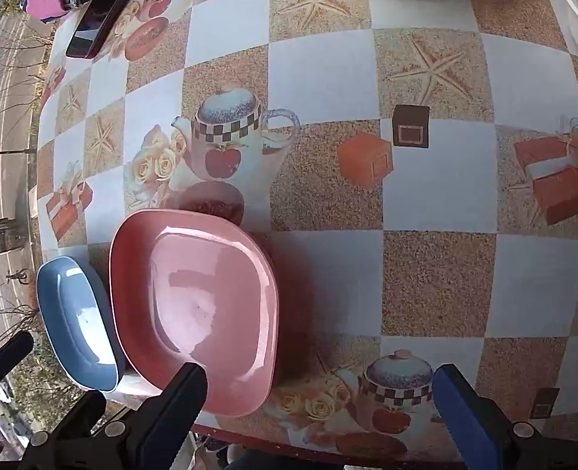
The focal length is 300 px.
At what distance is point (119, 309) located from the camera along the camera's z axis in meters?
0.210

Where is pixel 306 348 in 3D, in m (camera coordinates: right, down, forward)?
(0.011, 0.072, 0.183)

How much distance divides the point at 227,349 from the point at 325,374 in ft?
0.240

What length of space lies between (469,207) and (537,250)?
0.051m

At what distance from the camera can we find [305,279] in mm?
178

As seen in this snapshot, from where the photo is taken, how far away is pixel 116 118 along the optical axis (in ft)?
0.717

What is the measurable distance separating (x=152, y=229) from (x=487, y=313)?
229 mm

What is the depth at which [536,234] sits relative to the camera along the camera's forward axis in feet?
0.426

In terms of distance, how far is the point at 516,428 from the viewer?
5.2 cm

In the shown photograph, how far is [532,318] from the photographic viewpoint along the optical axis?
134 mm

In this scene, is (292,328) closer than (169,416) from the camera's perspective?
No

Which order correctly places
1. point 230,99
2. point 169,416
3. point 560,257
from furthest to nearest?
point 230,99, point 560,257, point 169,416

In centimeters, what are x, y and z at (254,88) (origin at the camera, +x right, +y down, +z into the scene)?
(-2.4, -9.4, 17.6)

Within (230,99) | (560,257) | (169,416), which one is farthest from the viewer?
(230,99)

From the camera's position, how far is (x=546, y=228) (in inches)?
5.00

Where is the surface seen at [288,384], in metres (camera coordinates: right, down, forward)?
(-0.002, 0.103, 0.191)

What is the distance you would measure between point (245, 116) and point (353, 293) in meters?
0.128

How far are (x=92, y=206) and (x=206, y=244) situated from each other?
13.9 cm

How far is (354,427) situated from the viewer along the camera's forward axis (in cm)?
17.8

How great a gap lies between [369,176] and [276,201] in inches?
2.19

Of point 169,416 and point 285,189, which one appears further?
point 285,189

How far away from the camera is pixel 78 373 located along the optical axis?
0.256 m
